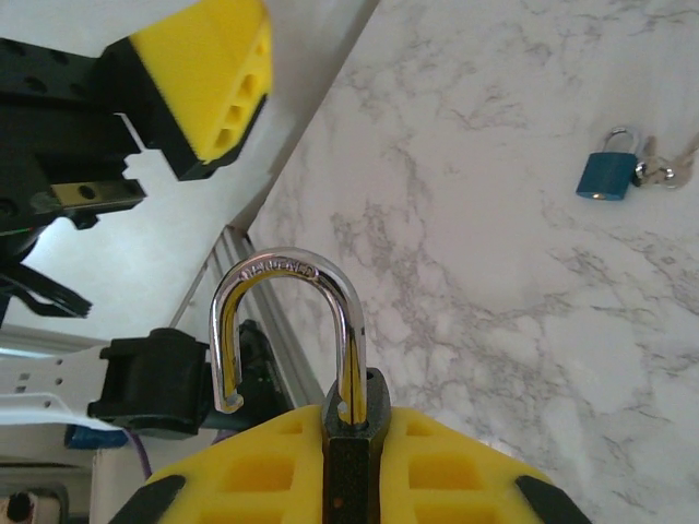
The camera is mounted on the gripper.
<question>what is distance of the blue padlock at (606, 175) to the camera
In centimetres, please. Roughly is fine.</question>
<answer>23</answer>
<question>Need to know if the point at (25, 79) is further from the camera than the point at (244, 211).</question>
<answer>no</answer>
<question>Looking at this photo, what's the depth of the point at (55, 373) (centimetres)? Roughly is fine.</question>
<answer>35</answer>
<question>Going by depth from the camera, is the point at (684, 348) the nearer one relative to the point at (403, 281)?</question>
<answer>yes</answer>
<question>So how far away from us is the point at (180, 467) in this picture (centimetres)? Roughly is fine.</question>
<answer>7</answer>
